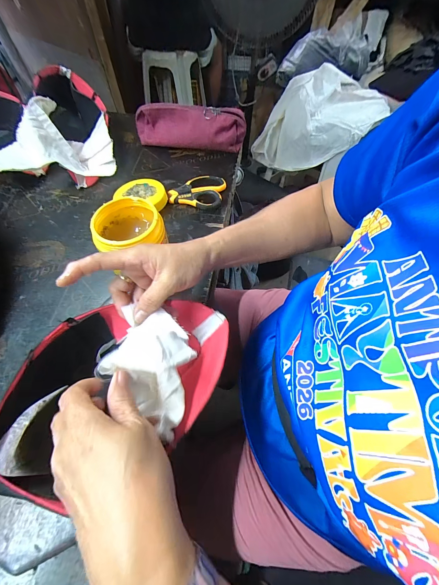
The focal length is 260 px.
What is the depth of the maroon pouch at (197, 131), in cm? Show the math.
Opposite edges: (135, 123), (246, 131)
Physical size ≈ 23.1 cm
Size in the image = √((246 - 135)² + (131 - 123)²) = 111 px
Depth = focal length × physical size / size in the image = 260 × 23.1 / 111 = 54.1 cm
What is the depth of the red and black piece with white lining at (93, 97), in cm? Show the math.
Opposite edges: (55, 64), (43, 174)
Physical size ≈ 22.0 cm
Size in the image = √((55 - 43)² + (174 - 64)²) = 111 px
Depth = focal length × physical size / size in the image = 260 × 22.0 / 111 = 51.5 cm
